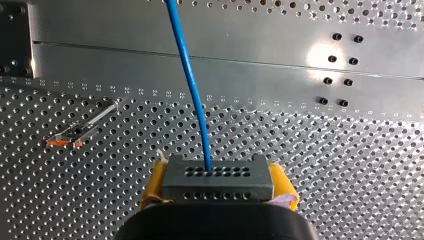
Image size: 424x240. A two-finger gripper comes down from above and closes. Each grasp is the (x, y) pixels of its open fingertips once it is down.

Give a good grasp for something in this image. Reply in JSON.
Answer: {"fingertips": [[74, 121], [76, 147]]}

